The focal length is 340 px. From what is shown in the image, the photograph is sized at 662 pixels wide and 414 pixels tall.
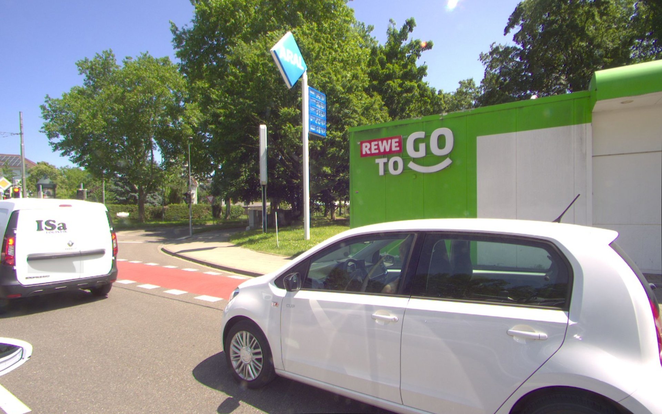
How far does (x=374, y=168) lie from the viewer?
9881 mm

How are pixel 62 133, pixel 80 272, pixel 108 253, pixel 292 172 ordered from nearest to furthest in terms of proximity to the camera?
1. pixel 80 272
2. pixel 108 253
3. pixel 292 172
4. pixel 62 133

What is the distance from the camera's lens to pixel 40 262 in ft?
17.4

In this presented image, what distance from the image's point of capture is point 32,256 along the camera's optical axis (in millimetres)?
5223

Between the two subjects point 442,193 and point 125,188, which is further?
point 125,188

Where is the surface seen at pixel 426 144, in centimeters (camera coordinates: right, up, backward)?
(252, 176, -897)

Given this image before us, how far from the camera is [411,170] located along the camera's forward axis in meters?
9.25

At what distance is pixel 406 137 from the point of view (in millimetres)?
9283

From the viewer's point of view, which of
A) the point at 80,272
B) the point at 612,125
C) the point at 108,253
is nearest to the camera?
the point at 80,272

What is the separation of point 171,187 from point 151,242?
209 feet

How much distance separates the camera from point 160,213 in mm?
57993

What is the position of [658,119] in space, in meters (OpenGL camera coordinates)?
(6.53, 1.80, -6.76)

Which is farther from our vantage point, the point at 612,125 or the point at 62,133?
the point at 62,133

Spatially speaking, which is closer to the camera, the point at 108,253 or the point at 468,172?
the point at 108,253

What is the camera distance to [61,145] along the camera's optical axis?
1518 inches

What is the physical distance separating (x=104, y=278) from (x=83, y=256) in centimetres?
54

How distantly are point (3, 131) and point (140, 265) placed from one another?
31720 millimetres

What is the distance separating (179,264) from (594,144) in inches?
445

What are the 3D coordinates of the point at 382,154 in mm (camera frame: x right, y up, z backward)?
(1463, 1614, -9615)

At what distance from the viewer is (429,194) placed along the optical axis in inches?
355

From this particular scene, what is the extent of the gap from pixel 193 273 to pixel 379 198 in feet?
17.9

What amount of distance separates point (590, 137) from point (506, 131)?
1.62 metres

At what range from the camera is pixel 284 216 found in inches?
1143
